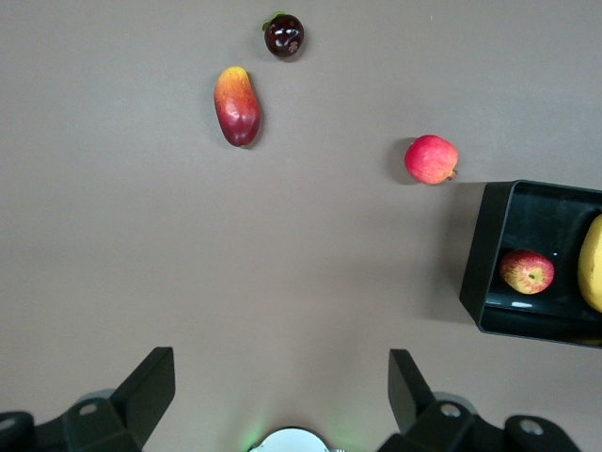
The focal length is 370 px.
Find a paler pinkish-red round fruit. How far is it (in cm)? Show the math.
Location: (431, 157)
Endpoints: (404, 159), (457, 159)
Size in the image = 457 - 404 = 53 px
True size ~ 7.9 cm
Depth = focal length * true size / size in the image = 370 * 7.9 / 53 = 55.2 cm
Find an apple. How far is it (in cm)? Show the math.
Location: (528, 270)
Endpoints: (516, 290), (535, 252)
Size in the image = sqrt((535 - 516)**2 + (290 - 252)**2) = 42 px
True size ~ 6.9 cm
Depth = focal length * true size / size in the image = 370 * 6.9 / 42 = 60.8 cm
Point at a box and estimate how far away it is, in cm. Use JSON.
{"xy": [546, 218], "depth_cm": 63.5}
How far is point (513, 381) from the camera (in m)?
0.70
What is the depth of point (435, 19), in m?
0.58
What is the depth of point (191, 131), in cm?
62.3
